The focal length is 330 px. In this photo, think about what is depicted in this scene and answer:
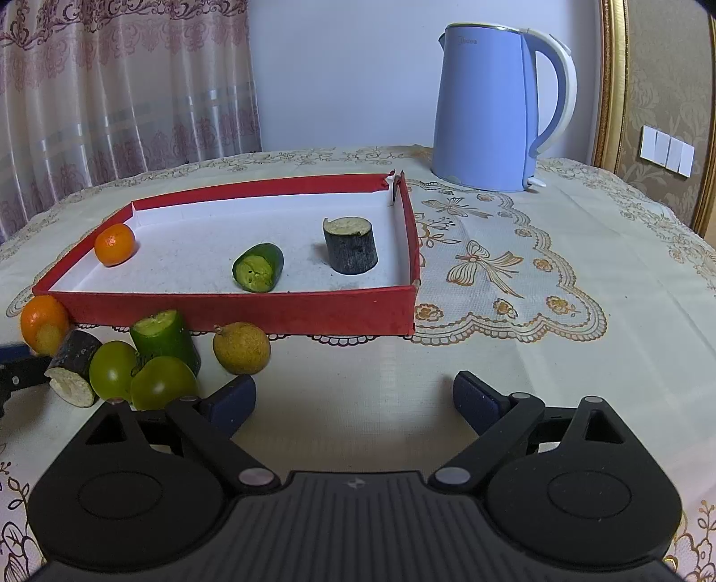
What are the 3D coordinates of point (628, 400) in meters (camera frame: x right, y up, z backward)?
(0.153, -0.057, -0.134)

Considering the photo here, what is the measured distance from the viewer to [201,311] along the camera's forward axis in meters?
0.178

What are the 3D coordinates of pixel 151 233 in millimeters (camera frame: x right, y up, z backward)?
(-226, 72, -319)

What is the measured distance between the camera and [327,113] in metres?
1.071

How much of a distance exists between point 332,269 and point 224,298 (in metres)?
0.093

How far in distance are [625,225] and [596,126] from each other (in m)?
0.510

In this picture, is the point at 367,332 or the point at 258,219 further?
the point at 258,219

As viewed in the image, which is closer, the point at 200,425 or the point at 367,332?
the point at 200,425

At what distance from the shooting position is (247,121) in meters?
1.190

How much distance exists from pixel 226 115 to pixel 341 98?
0.474 m

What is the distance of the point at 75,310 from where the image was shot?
19.0cm

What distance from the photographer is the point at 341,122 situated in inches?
42.12

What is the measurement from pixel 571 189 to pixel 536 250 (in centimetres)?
26.2

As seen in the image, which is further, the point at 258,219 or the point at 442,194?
the point at 442,194

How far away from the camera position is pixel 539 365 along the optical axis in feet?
0.533

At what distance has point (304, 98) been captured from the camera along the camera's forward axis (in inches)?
41.92

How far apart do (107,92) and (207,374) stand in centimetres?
109.6

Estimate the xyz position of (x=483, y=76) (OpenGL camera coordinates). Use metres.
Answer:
(0.159, 0.272, -0.324)

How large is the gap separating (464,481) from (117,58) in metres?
1.206

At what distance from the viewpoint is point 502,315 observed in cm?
19.8

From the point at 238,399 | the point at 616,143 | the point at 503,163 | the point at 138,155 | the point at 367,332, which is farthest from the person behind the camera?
the point at 138,155

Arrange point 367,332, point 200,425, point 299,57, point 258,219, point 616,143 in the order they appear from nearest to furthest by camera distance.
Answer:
point 200,425 → point 367,332 → point 258,219 → point 616,143 → point 299,57

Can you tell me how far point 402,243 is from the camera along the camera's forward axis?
247mm
